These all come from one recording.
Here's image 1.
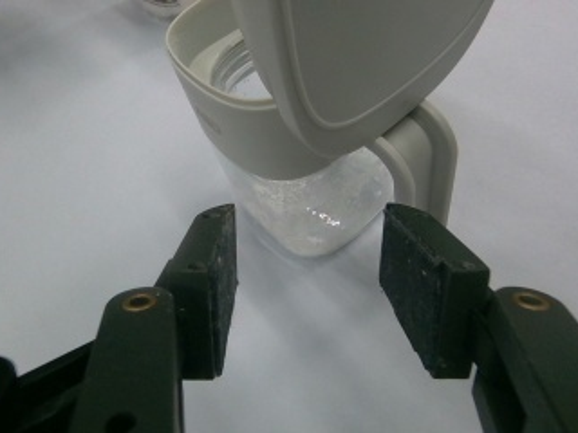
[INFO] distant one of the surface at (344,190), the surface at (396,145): the surface at (344,190)
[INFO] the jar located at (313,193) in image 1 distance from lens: 21.4 cm
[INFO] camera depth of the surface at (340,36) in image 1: 7.2 cm
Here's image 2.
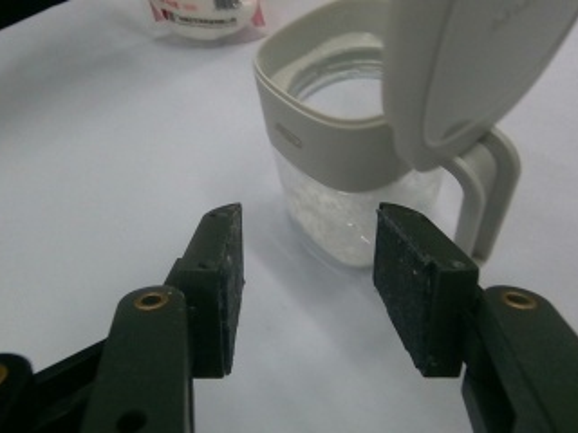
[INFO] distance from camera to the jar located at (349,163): 14.1 cm
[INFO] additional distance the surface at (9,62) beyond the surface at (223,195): 15.0 cm
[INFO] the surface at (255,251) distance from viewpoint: 22.6 cm
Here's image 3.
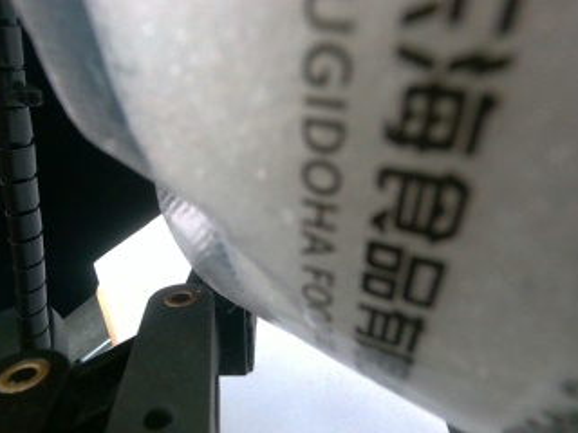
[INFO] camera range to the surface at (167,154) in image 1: 25.6 cm
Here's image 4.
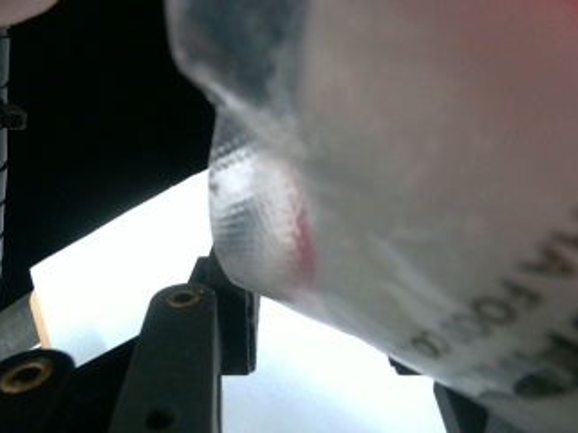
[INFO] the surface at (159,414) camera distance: 5.3 cm
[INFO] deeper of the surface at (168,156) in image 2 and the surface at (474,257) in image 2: the surface at (168,156) in image 2
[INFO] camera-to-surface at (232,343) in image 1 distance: 18.2 cm
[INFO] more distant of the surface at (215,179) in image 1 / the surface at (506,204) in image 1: the surface at (215,179) in image 1
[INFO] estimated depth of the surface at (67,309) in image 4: 31.4 cm
